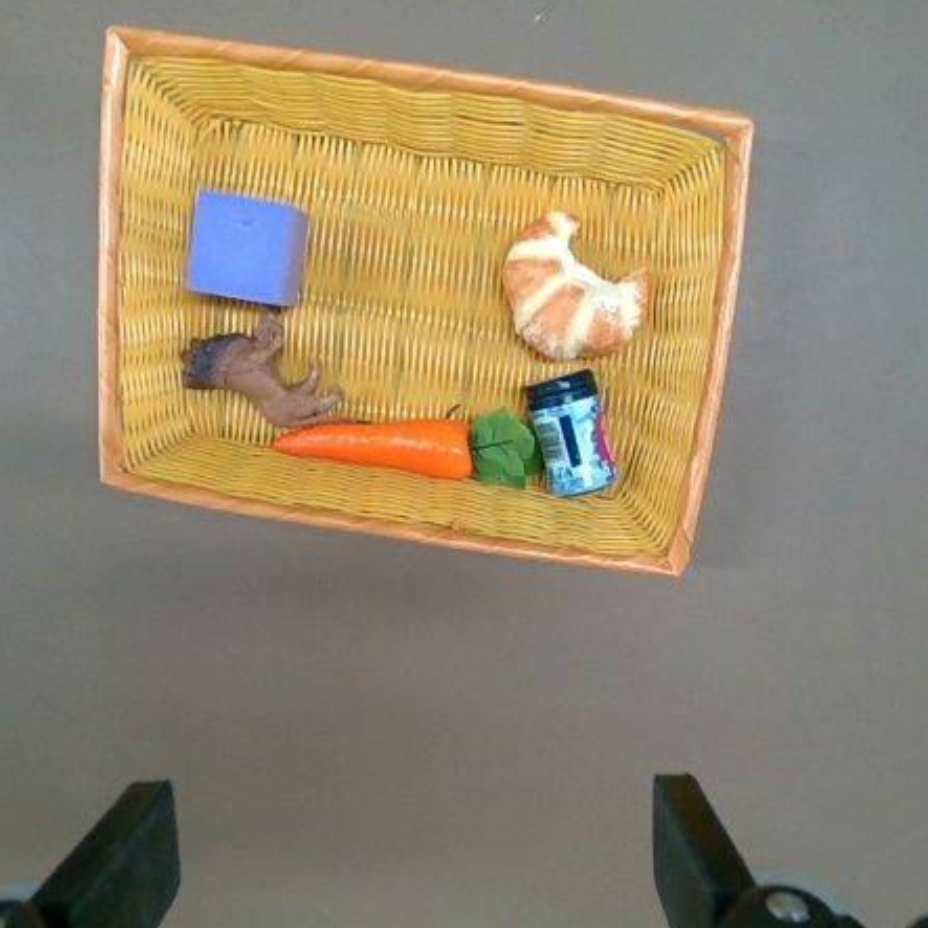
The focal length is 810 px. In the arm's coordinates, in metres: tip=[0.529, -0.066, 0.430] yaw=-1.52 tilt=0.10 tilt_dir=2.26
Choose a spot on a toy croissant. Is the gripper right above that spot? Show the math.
Toy croissant: pixel (572, 313)
Where the gripper would land: (495, 481)
Offset right in the image ≈ 0.051 m
Offset up in the image ≈ 0.110 m
Image right, in the arm's axes = (cos(yaw), sin(yaw)) = (cos(-1.52), sin(-1.52)) = (0.051, -0.999)
Image up, in the arm's axes = (-sin(yaw), cos(yaw)) = (0.999, 0.051)
Move = offset right × image right + offset up × image up = 0.051 × (0.051, -0.999) + 0.110 × (0.999, 0.051) = (0.112, -0.045) m
Goal = tip + move = (0.529, -0.066) + (0.112, -0.045) = (0.641, -0.111) m
Distance to move = √(0.112² + (-0.045)²) = 0.121 m
Lined up (within 0.02 m)? 0.121 ≥ 0.02, so no
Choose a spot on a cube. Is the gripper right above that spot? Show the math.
Cube: pixel (246, 254)
Where the gripper would land: (495, 481)
Offset right in the image ≈ -0.155 m
Offset up in the image ≈ 0.149 m
Image right, in the arm's axes = (cos(yaw), sin(yaw)) = (cos(-1.52), sin(-1.52)) = (0.051, -0.999)
Image up, in the arm's axes = (-sin(yaw), cos(yaw)) = (0.999, 0.051)
Move = offset right × image right + offset up × image up = -0.155 × (0.051, -0.999) + 0.149 × (0.999, 0.051) = (0.141, 0.162) m
Goal = tip + move = (0.529, -0.066) + (0.141, 0.162) = (0.670, 0.096) m
Distance to move = √(0.141² + 0.162²) = 0.215 m
Lined up (within 0.02 m)? 0.215 ≥ 0.02, so no
